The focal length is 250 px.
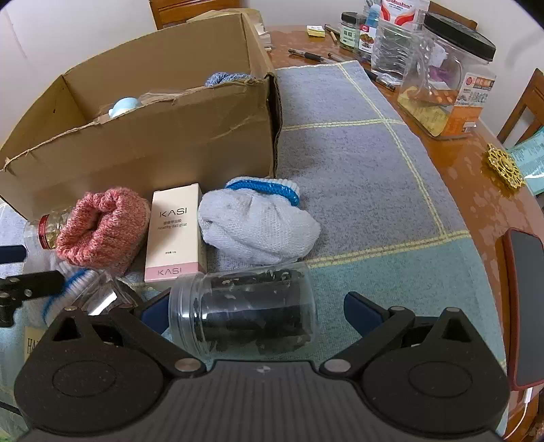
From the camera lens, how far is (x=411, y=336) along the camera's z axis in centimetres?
7.6

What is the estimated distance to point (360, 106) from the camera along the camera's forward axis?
26.9 centimetres

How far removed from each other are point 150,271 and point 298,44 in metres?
0.490

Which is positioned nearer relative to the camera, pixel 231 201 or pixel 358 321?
pixel 358 321

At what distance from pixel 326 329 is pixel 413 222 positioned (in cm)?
11.6

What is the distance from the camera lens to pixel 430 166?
0.216 metres

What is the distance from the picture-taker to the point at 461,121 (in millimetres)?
214

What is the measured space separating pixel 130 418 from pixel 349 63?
1.461ft

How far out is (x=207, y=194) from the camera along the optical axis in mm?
169

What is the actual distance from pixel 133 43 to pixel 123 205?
0.892 ft

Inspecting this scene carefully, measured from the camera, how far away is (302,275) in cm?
11.6

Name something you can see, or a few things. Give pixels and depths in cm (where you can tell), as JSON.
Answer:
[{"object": "phone", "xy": [524, 306]}, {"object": "gold ornament", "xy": [503, 170]}, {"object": "wooden table", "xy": [476, 177], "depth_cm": 21.2}, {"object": "open cardboard box", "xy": [136, 136], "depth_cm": 14.0}, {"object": "KASI carton", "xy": [175, 231], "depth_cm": 17.4}, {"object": "black-lidded plastic jar", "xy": [449, 78], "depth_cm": 18.0}]

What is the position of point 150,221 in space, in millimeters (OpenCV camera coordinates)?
(-86, -9, 180)

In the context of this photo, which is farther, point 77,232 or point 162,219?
point 162,219

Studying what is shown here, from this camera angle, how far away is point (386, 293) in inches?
6.44

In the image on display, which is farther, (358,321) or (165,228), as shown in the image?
(165,228)

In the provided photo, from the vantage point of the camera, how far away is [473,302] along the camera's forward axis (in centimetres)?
14.8

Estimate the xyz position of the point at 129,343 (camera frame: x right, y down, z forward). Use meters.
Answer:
(-0.043, 0.035, 0.067)
